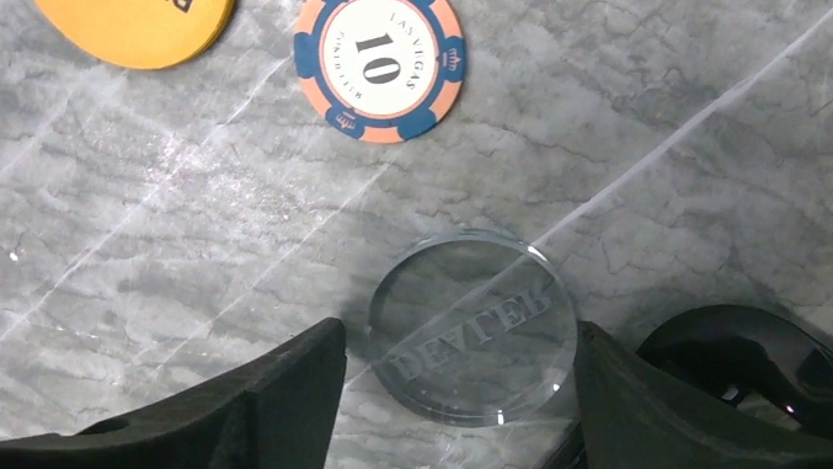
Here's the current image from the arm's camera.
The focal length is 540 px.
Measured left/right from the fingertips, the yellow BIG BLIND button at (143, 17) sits 7.1 centimetres left.
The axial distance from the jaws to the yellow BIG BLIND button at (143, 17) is 3.9 centimetres.
